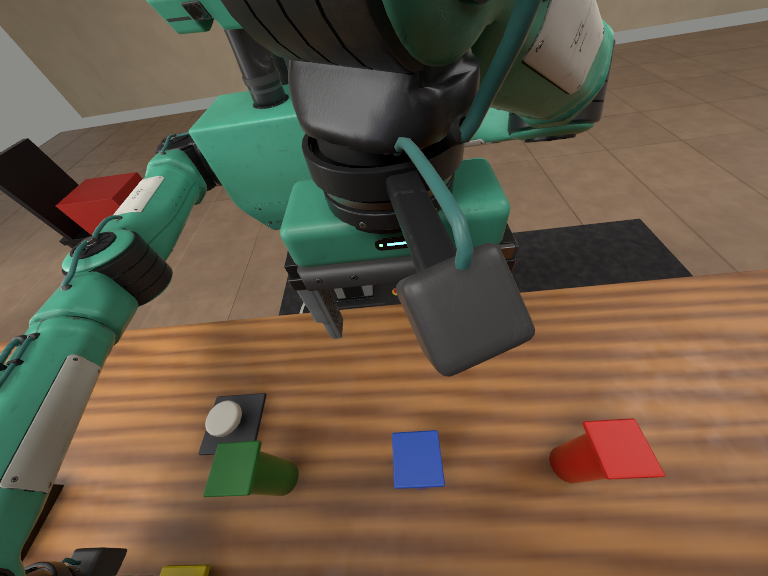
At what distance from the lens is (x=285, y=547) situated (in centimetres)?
36.7

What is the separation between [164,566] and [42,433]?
25.0 centimetres

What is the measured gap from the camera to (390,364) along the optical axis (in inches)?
19.75

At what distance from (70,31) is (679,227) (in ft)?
24.90

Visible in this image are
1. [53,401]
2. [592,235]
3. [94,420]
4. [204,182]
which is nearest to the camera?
[53,401]

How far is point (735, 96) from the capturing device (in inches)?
106.61

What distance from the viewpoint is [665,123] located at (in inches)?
101.22

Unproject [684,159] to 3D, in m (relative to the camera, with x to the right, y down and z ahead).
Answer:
(2.373, -1.015, 2.224)

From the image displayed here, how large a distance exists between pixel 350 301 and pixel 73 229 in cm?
276.2

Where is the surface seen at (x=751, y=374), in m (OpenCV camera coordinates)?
(0.551, 0.130, 0.423)

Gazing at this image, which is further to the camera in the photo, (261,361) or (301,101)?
(261,361)

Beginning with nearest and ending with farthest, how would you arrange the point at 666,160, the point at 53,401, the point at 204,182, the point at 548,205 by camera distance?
the point at 53,401 < the point at 204,182 < the point at 548,205 < the point at 666,160

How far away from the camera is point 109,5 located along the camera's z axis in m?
3.88

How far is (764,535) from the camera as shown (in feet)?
1.06

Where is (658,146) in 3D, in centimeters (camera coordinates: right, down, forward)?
(231.0, -119.1, 237.1)

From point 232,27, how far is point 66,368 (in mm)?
549

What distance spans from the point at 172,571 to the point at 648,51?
601.6 cm

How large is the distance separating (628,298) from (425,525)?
1.700 ft

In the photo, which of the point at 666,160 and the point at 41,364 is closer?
the point at 41,364

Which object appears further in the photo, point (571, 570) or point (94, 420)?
point (94, 420)

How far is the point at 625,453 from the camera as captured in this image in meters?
0.27

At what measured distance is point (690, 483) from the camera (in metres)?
0.36

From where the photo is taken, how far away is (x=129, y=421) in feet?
1.63
